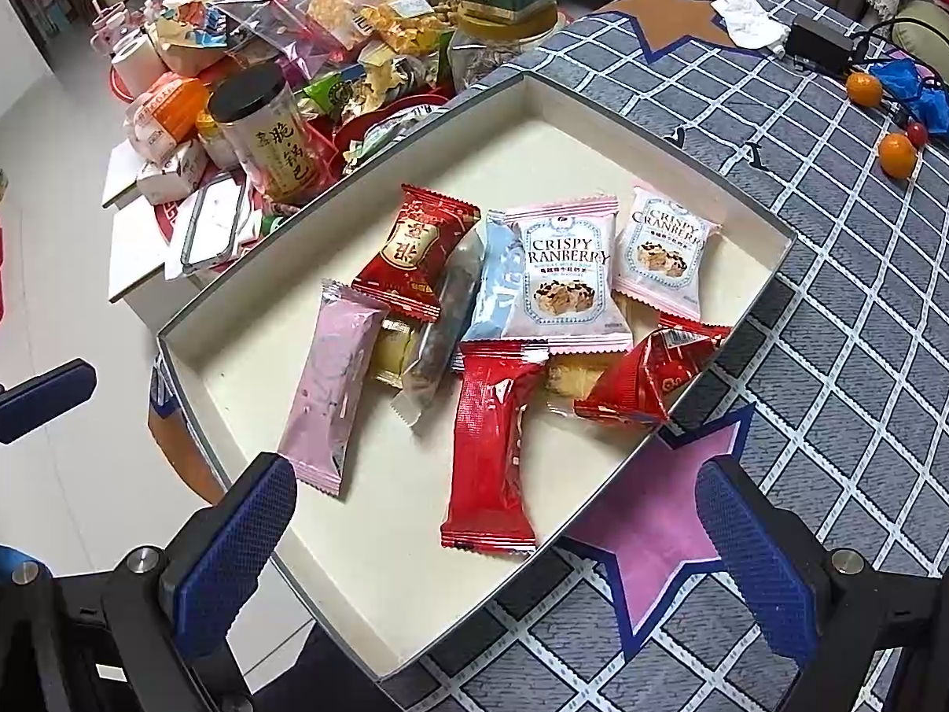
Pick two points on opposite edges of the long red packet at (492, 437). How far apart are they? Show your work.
Real span ≈ 8.4 cm
Opposite edges: (487, 554), (497, 355)
Span in the image = √((497 - 487)² + (554 - 355)²) = 199 px
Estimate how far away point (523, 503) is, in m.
0.20
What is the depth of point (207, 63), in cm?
56.2
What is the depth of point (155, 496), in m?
0.78
